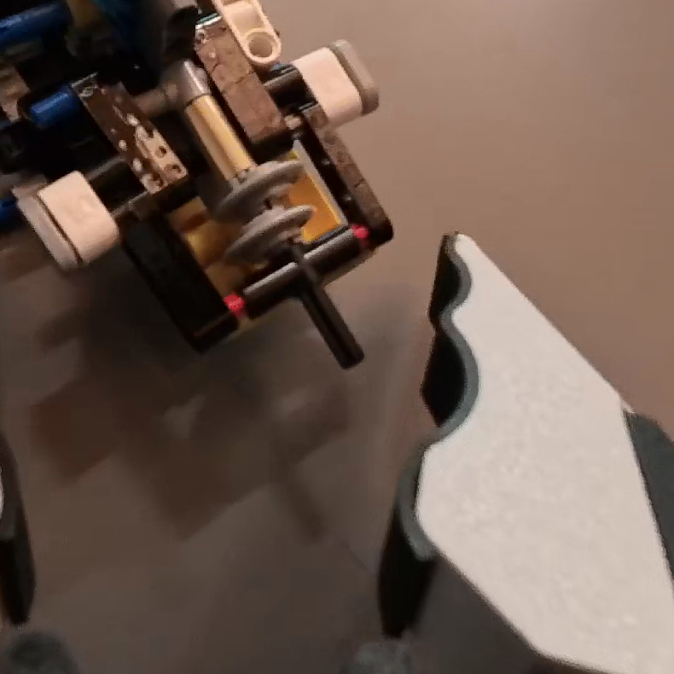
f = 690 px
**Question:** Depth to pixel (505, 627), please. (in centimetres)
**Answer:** 6.9cm

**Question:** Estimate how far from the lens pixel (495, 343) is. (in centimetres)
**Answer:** 10.4cm

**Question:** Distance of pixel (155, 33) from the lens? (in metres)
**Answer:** 0.108m

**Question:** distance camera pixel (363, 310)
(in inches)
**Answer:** 6.4in

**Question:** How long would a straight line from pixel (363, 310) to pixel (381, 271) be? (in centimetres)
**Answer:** 1.1cm

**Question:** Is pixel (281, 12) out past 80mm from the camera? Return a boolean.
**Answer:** true

